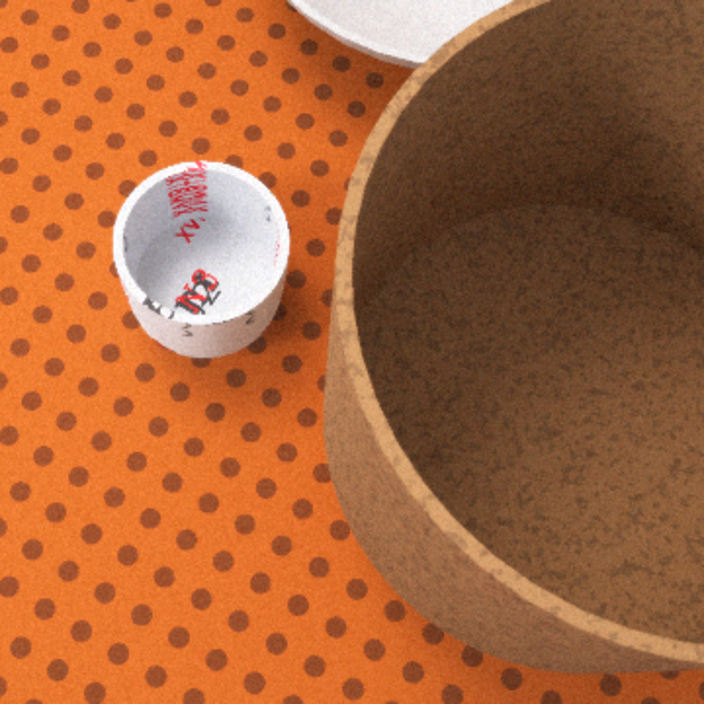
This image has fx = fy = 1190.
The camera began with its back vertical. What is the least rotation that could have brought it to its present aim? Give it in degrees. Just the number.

71

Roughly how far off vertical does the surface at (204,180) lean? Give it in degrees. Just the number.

1

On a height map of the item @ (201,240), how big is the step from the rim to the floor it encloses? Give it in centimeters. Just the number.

4.0

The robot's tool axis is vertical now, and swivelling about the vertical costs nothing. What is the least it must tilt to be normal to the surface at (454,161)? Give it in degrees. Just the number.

88

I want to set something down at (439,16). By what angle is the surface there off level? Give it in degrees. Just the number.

4

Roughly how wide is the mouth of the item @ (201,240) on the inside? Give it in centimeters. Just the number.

5.7

